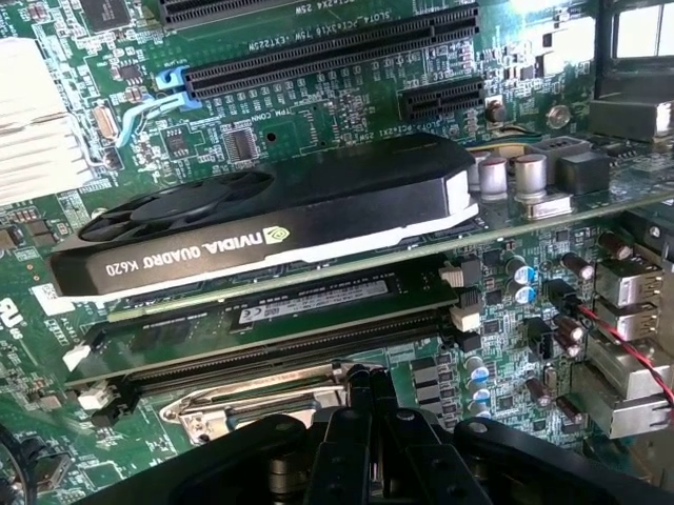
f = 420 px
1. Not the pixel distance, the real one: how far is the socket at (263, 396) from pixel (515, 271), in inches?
4.6 inches
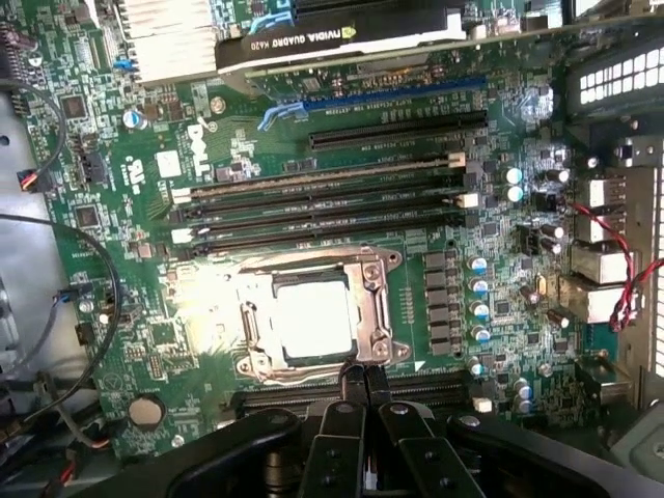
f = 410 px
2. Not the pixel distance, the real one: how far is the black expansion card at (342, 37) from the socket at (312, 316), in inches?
5.6 inches
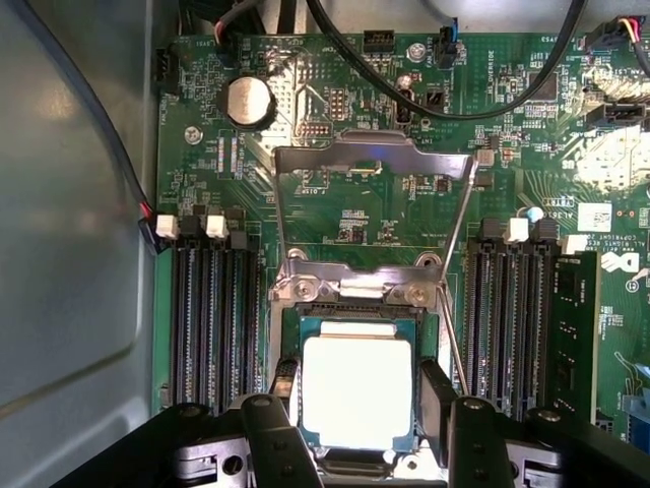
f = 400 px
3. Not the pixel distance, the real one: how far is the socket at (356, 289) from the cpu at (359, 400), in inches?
1.7 inches
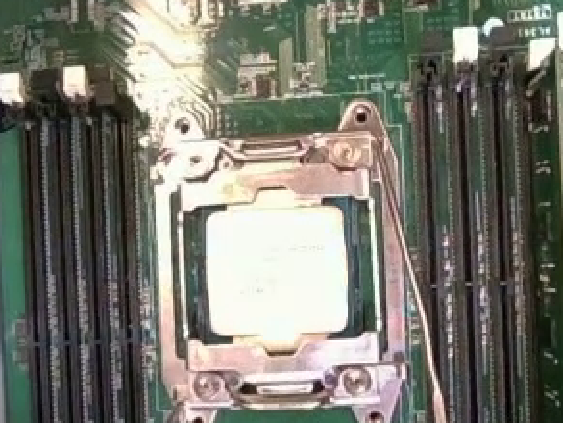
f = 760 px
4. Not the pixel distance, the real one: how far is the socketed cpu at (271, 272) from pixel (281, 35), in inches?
2.9 inches
